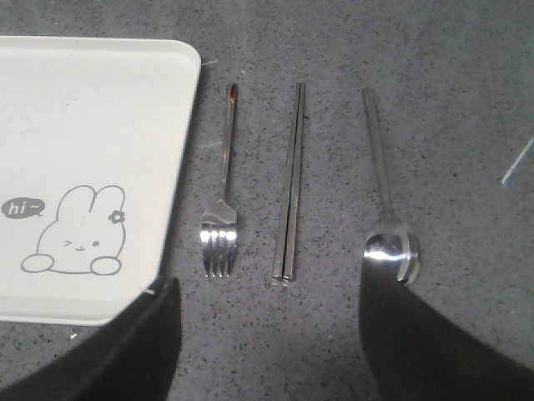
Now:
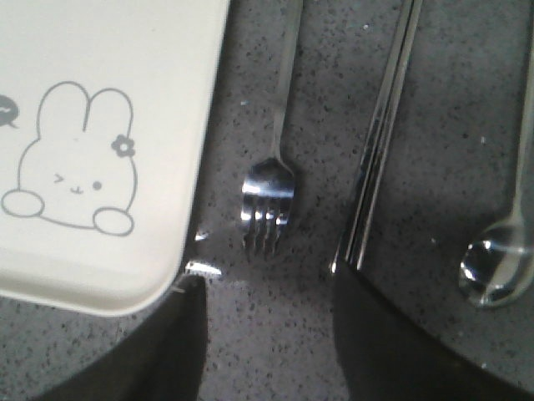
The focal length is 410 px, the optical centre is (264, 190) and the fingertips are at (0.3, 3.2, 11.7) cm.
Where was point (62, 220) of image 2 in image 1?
[66, 270]
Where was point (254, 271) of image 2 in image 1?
[214, 288]
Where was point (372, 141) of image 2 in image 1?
[287, 192]
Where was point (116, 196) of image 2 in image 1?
[109, 249]
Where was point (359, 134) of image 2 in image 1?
[278, 191]
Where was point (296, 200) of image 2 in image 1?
[241, 235]
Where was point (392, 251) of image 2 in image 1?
[316, 259]
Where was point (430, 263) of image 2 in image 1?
[346, 263]
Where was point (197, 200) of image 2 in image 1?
[169, 244]
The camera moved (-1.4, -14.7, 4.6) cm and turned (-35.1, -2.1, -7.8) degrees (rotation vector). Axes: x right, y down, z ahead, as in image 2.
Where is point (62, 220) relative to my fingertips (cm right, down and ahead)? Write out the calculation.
Match in image 1: (66, 270)
Lens distortion: small
Without the rotation = (66, 270) rotated by (35.1, 2.1, 7.8) degrees = (75, -22)
Disparity in y = -22 - 220 = -242 px
Pixels from centre = -22 - 190 = -212 px
Depth = (focal length · move down - pixels from centre · move ahead) / disparity = (410 · (-14.7) - (-212) · 4.6) / (-242) = (-6027 - (-975.2)) / (-242) = -5051.8 / (-242) = 20.9 cm
Right of the camera = (x - centre x) · depth / focal length = (62 - 264) · 20.9 / 410 = -10.3 cm
Down from the camera = (y - centre y) · depth / focal length = (220 - 190) · 20.9 / 410 = 1.5 cm
From the fingertips = (right, down, depth) - fingertips = (-10.3, 1.5, 20.9) - (0.3, 3.2, 11.7) = (-10.6, -1.7, 9.2) cm
Between the fingers? no
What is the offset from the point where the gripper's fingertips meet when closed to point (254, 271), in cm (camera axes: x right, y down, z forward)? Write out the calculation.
Match in image 1: (214, 288)
Lens distortion: small
Without the rotation = (214, 288) rotated by (35.1, 2.1, 7.8) degrees = (232, 21)
Disparity in y = 21 - 271 = -250 px
Pixels from centre = 21 - 190 = -169 px
Depth = (focal length · move down - pixels from centre · move ahead) / disparity = (410 · (-14.7) - (-169) · 4.6) / (-250) = (-6027 - (-777.4)) / (-250) = -5249.6 / (-250) = 21.0 cm
Right of the camera = (x - centre x) · depth / focal length = (254 - 264) · 21.0 / 410 = -0.5 cm
Down from the camera = (y - centre y) · depth / focal length = (271 - 190) · 21.0 / 410 = 4.1 cm
From the fingertips = (right, down, depth) - fingertips = (-0.5, 4.1, 21.0) - (0.3, 3.2, 11.7) = (-0.8, 0.9, 9.3) cm
Between the fingers? no
